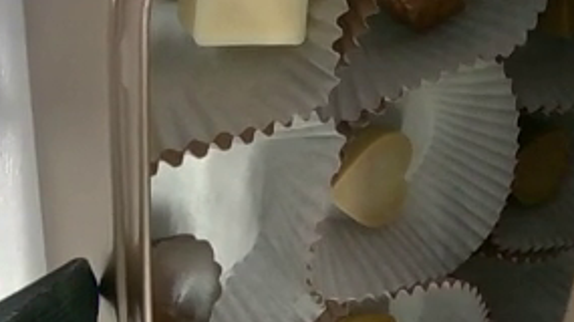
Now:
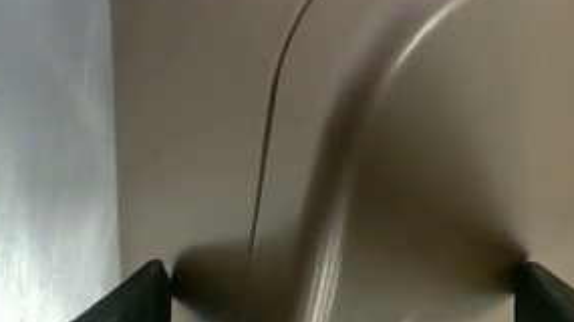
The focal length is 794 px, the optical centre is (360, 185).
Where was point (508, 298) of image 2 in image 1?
moved
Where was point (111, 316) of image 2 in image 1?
on the gripper
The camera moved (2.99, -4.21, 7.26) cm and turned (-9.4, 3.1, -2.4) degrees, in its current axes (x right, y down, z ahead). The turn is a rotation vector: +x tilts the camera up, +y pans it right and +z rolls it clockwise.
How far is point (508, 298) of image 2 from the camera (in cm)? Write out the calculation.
Same point in image 1: it moved, so can't triangulate
Depth by eye ≈ 14.8 cm
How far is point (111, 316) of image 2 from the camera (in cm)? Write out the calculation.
Same point in image 1: it moves with the camera, so can't triangulate
Depth by eye ≈ 11.3 cm
